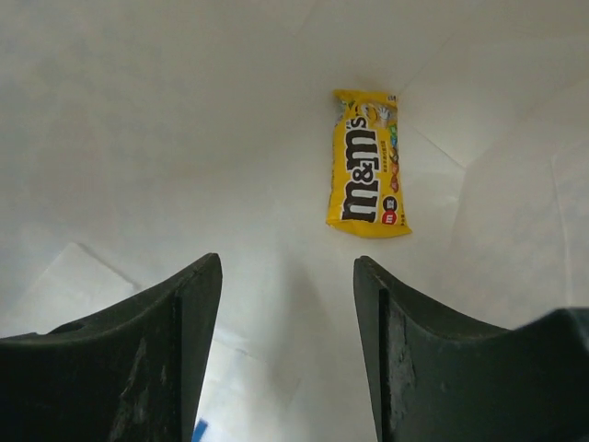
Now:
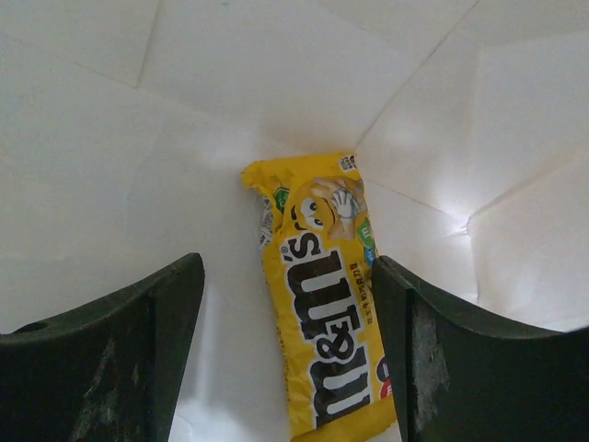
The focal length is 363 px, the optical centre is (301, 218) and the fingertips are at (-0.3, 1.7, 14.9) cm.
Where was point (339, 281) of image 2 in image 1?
[372, 144]
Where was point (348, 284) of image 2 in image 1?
[377, 147]
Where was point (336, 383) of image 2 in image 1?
[358, 194]
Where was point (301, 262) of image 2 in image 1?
[354, 129]
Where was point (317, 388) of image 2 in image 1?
[347, 196]
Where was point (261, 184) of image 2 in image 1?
[342, 95]
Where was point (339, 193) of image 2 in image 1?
[382, 108]
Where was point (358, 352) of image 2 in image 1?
[374, 182]
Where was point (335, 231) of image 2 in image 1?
[376, 123]
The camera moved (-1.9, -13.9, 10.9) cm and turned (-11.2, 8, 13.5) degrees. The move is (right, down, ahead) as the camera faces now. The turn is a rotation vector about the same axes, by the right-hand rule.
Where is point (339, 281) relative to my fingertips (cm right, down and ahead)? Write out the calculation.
Same point in image 1: (372, 144)
Lens distortion: small
With the camera's turn undone = (372, 144) rotated by (11.2, -8, -13.5) degrees = (295, 59)
Parallax in y = 59 - 281 = -222 px
Pixels from centre = 59 - 218 = -159 px
Depth = (focal length * move down - pixels from centre * move ahead) / parallax = (363 * (-13.9) - (-159) * 10.9) / (-222) = (-5045.7 - (-1733.1)) / (-222) = -3312.6 / (-222) = 14.9 cm
Right of the camera = (x - centre x) * depth / focal length = (339 - 301) * 14.9 / 363 = 1.6 cm
Down from the camera = (y - centre y) * depth / focal length = (281 - 218) * 14.9 / 363 = 2.6 cm
Offset = (right, down, depth) - fingertips = (1.6, 2.6, 14.9) - (-0.3, 1.7, 14.9) = (1.9, 0.9, 0.0) cm
Between the fingers? yes
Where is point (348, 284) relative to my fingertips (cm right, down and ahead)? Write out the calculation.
Same point in image 1: (377, 147)
Lens distortion: small
With the camera's turn undone = (377, 147) rotated by (11.2, -8, -13.5) degrees = (301, 61)
Parallax in y = 61 - 284 = -223 px
Pixels from centre = 61 - 218 = -157 px
Depth = (focal length * move down - pixels from centre * move ahead) / parallax = (363 * (-13.9) - (-157) * 10.9) / (-223) = (-5045.7 - (-1711.3)) / (-223) = -3334.4 / (-223) = 15.0 cm
Right of the camera = (x - centre x) * depth / focal length = (348 - 301) * 15.0 / 363 = 1.9 cm
Down from the camera = (y - centre y) * depth / focal length = (284 - 218) * 15.0 / 363 = 2.7 cm
Offset = (right, down, depth) - fingertips = (1.9, 2.7, 15.0) - (-0.3, 1.7, 14.9) = (2.2, 1.0, 0.1) cm
Between the fingers? maybe
